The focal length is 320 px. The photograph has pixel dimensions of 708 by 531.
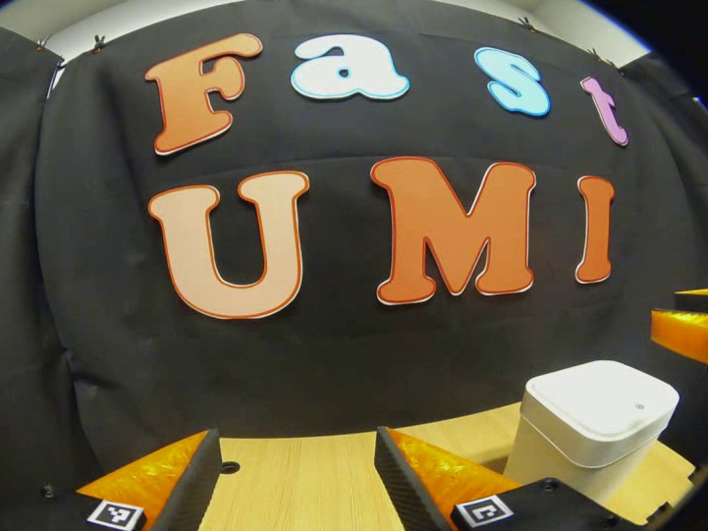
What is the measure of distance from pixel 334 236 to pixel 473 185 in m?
0.315

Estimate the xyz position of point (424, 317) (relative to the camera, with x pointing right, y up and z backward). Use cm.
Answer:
(14.1, -11.1, -59.7)

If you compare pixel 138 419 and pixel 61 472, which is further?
pixel 138 419

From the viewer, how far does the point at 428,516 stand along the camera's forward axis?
64 mm

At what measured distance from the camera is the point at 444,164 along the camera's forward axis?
596 millimetres

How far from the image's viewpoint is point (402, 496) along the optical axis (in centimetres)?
9.0

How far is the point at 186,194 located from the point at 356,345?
476 mm

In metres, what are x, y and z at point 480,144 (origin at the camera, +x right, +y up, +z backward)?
(0.291, 0.306, -0.615)

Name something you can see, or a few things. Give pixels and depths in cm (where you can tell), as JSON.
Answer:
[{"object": "bench", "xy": [304, 489], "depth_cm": 40.7}, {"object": "garbage bin", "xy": [588, 425]}]

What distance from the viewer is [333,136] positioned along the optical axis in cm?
57.7

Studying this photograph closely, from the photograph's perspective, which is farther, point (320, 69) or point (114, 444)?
point (320, 69)

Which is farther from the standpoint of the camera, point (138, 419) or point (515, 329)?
point (515, 329)

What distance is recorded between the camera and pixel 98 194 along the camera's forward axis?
49.8 cm

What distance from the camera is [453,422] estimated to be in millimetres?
634

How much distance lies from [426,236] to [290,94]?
1.433 ft

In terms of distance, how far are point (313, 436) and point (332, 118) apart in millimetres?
763

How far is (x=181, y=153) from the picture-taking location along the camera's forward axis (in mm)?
550

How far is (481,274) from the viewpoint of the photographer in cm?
60.4
